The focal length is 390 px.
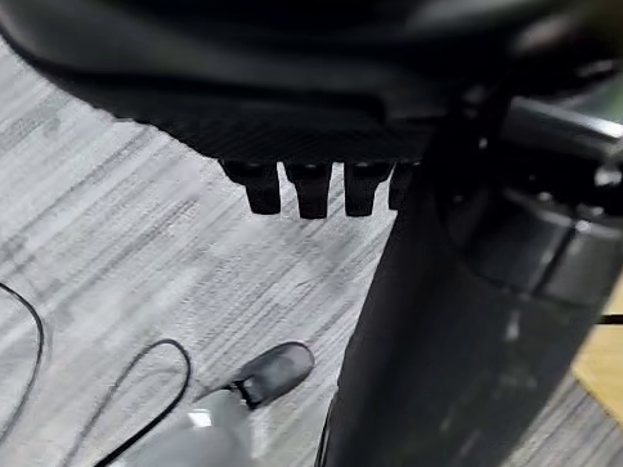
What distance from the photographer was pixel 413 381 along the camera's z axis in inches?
2.36

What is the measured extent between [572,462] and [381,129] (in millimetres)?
767

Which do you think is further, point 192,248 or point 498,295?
point 192,248

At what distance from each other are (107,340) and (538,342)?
2.176 ft

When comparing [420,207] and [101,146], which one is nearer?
[420,207]

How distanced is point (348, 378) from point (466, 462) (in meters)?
0.026

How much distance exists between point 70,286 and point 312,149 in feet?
2.176

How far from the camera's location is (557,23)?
44 mm

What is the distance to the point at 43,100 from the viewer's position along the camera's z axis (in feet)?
2.291

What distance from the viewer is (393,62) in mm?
50

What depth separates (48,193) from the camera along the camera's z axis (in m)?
0.658

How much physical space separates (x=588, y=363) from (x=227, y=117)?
1.968ft

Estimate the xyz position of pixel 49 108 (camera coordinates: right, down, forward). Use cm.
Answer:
(-42.1, -19.8, 69.5)

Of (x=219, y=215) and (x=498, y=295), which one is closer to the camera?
(x=498, y=295)

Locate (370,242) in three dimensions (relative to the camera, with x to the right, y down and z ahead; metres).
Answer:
(0.100, 0.016, 0.649)

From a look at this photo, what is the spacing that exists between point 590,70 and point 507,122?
10 mm

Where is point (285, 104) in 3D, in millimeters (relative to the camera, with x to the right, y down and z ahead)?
(-3, -18, 58)

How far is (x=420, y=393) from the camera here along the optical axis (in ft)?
0.197

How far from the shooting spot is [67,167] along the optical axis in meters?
0.668

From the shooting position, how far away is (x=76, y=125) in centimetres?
68.7

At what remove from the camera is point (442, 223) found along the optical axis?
5.4 cm
